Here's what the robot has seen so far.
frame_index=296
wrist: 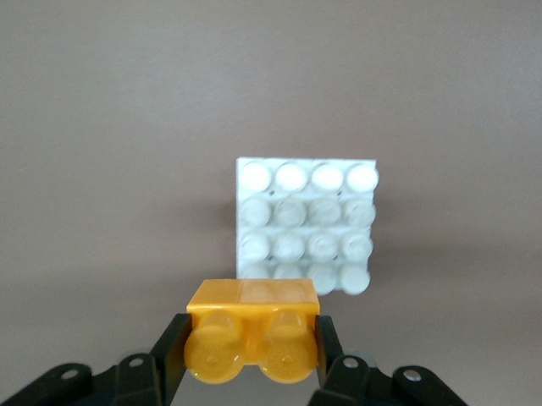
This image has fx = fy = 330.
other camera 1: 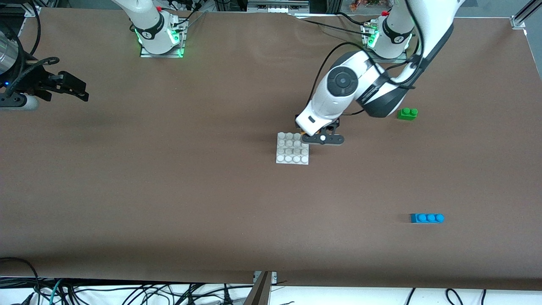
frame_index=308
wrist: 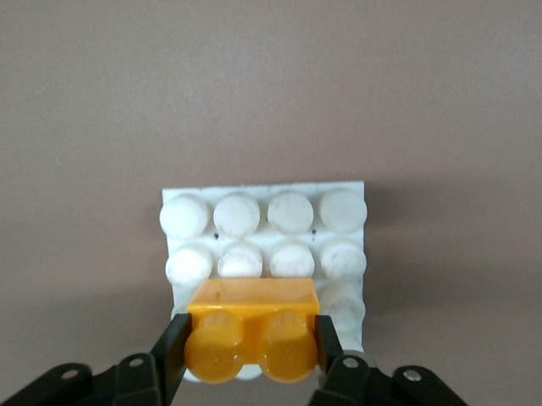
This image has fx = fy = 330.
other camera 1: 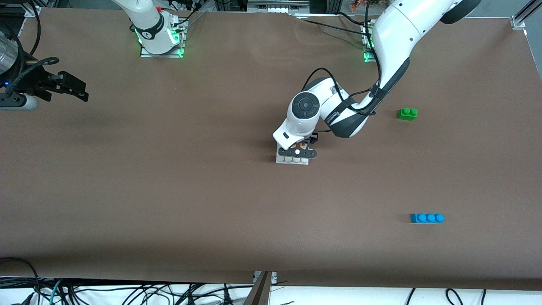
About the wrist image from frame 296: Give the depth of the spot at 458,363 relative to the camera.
361 mm

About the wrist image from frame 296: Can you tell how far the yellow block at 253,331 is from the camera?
154 mm

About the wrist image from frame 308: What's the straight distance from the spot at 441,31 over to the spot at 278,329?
195 mm

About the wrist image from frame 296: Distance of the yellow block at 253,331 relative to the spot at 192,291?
185 mm

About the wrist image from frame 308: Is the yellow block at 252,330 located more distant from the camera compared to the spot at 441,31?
no

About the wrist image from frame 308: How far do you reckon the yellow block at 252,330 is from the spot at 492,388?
210 mm

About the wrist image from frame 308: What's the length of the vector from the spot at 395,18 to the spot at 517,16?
72 mm

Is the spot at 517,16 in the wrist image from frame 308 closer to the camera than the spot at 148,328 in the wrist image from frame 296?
yes

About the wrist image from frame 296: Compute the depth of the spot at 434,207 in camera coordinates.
322 mm

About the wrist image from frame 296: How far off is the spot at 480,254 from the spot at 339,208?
166 mm

